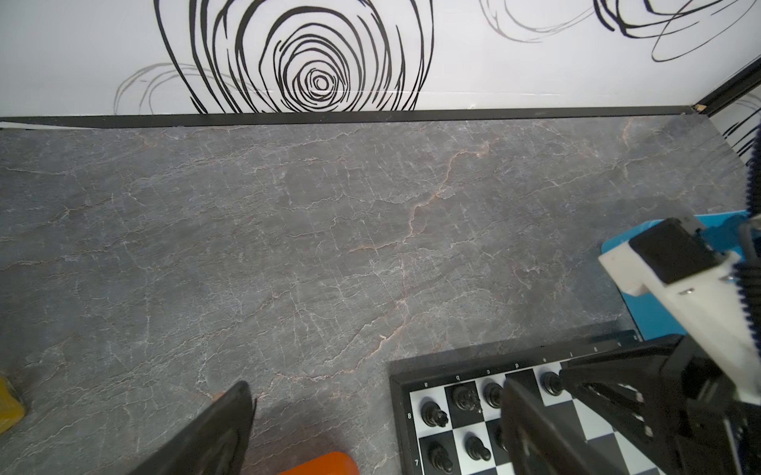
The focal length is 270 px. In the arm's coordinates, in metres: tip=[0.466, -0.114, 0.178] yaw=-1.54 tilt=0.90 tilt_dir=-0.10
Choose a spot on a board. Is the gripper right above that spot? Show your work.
Board: pixel (418, 386)
Going straight down, the gripper lands at: (346, 381)
Error right in the image ≈ 0.064 m
Error up in the image ≈ -0.005 m
Image right, in the arm's axes = (cos(yaw), sin(yaw)) = (cos(-1.54), sin(-1.54)) = (0.031, -1.000)
Image up, in the arm's axes = (-sin(yaw), cos(yaw)) = (1.000, 0.031)
Move = error right · image right + error up · image up = 0.064 · (0.031, -1.000) + (-0.005) · (1.000, 0.031) = (-0.003, -0.064) m
Target = tip + move = (0.466, -0.114) + (-0.003, -0.064) = (0.463, -0.178) m
Length of the move = √((-0.003)² + (-0.064)²) = 0.064 m
Lined up (within 0.02 m)? 0.064 ≥ 0.02, so no
